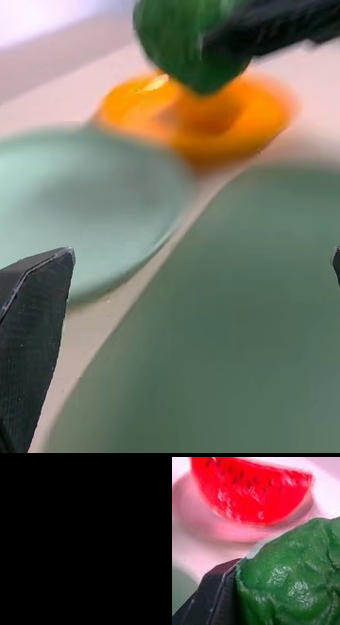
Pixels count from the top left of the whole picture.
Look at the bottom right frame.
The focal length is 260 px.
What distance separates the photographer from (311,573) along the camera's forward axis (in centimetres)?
7.1

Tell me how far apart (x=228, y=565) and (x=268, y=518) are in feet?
0.802

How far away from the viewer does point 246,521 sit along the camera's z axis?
324 millimetres

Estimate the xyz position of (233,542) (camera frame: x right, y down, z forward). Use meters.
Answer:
(-0.027, 0.002, 0.319)

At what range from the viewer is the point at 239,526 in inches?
13.49

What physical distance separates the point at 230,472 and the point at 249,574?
0.276 m

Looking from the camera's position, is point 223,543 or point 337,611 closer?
point 337,611

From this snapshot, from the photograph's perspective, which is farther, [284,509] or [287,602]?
[284,509]

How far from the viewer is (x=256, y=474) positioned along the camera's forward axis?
0.338 metres

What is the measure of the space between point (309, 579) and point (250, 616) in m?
0.020

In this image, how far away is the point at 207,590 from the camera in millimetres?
72

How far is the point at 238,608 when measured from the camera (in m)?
0.078

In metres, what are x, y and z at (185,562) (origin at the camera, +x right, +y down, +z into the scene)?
(-0.075, 0.023, 0.286)

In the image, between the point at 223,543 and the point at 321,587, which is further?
the point at 223,543

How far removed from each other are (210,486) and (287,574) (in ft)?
0.897

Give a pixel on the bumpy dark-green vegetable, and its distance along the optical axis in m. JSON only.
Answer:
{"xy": [314, 590], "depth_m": 0.068}

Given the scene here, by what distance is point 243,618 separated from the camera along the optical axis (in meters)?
0.077

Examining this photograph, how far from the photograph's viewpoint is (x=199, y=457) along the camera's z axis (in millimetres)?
335
